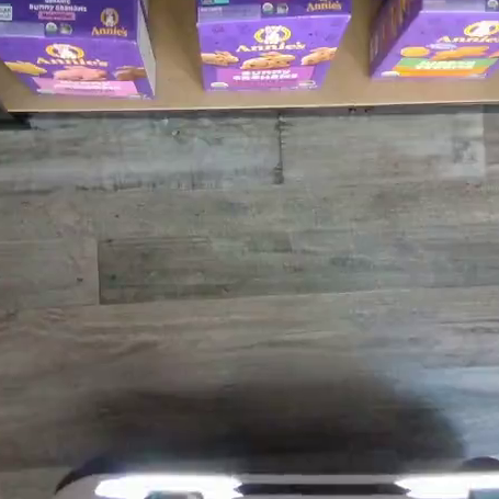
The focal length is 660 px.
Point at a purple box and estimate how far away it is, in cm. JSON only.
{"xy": [271, 27], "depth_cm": 60.6}
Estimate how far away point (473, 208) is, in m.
0.85
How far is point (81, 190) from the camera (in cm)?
84.5
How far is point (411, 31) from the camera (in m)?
0.64
